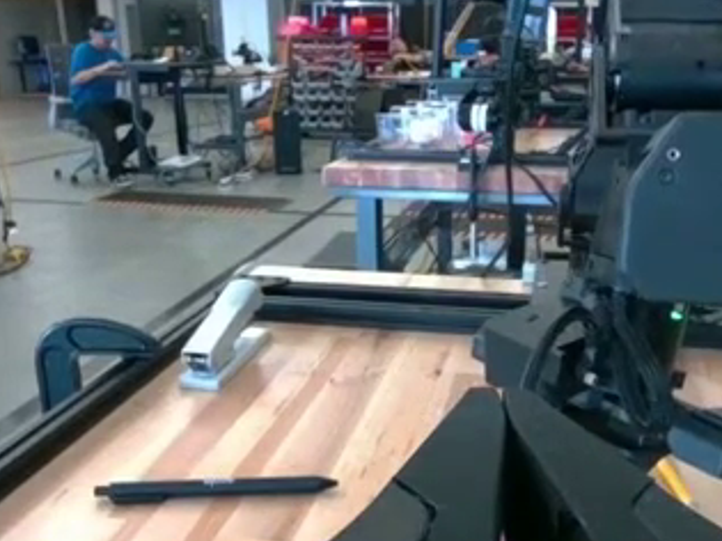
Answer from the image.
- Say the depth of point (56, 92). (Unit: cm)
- 527.3cm
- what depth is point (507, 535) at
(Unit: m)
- 0.091m
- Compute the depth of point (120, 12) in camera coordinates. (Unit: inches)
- 204.5in
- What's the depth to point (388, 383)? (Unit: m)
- 0.606m
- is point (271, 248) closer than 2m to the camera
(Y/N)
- N
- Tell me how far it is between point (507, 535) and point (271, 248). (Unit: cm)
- 393.6cm
